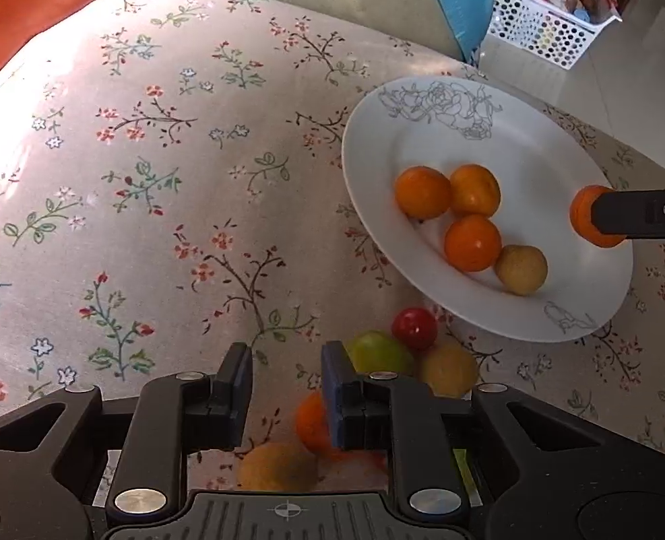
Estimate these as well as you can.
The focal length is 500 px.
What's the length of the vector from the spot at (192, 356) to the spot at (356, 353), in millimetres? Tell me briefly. I'd say 71 millimeters.
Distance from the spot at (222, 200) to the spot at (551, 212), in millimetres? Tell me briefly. About 208 millimeters.
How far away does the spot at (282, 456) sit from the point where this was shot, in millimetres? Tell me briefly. Roughly 176 millimeters from the viewpoint.
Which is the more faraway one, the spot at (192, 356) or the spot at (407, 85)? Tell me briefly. It would be the spot at (407, 85).
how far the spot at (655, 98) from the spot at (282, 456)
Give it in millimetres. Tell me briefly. The distance is about 1748 millimeters.
